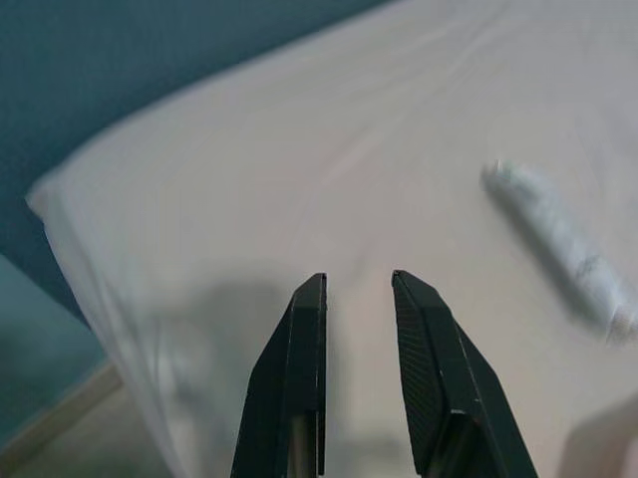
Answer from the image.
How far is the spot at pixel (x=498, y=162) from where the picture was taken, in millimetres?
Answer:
307
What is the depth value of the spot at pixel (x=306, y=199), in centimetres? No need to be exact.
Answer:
27
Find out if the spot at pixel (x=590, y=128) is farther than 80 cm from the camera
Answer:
No.
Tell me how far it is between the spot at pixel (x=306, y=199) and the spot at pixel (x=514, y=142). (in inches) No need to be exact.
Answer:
7
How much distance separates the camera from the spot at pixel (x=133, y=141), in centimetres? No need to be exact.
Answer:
29
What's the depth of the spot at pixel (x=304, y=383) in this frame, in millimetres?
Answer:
70
